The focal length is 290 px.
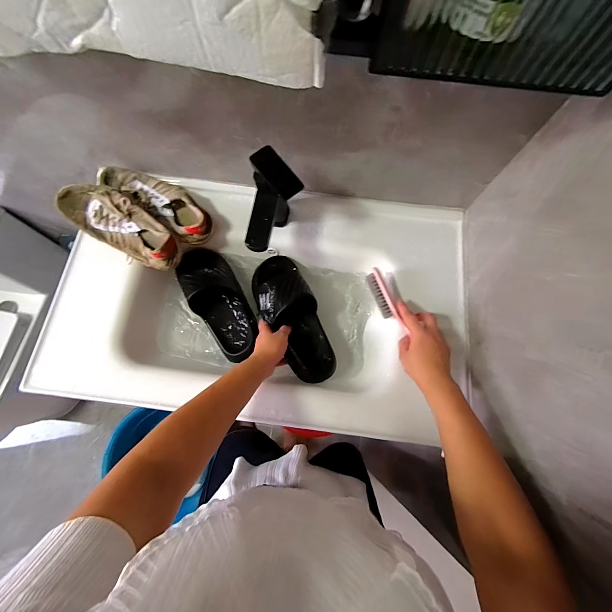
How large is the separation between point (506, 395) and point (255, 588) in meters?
0.412

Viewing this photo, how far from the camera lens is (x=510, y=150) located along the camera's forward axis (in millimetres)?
500

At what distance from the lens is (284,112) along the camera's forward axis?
0.456 metres

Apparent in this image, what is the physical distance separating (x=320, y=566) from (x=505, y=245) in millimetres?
518

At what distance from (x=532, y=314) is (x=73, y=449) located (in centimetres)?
174.3

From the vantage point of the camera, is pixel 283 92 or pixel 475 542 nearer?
pixel 475 542

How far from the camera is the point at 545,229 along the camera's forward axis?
419 millimetres

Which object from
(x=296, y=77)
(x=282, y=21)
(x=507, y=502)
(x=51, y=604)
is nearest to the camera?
(x=51, y=604)

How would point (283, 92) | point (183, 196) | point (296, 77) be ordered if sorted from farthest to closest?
point (183, 196), point (283, 92), point (296, 77)

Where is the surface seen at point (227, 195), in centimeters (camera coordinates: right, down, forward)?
(-17.4, -24.4, 64.4)

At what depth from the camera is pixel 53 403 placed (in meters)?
1.249

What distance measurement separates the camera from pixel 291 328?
0.592 m

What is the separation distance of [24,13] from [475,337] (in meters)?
0.713

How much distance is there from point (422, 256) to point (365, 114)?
289 millimetres

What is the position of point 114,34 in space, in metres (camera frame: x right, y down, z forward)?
(-0.179, -0.254, 0.271)

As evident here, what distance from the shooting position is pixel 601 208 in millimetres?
341

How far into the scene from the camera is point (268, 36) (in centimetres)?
25.0

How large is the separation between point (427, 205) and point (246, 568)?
67.1cm

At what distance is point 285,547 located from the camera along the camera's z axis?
239mm

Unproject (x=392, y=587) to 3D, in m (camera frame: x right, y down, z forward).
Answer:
(0.062, 0.203, 0.213)

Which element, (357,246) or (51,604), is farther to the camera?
(357,246)

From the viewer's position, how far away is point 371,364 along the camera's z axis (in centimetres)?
59.7
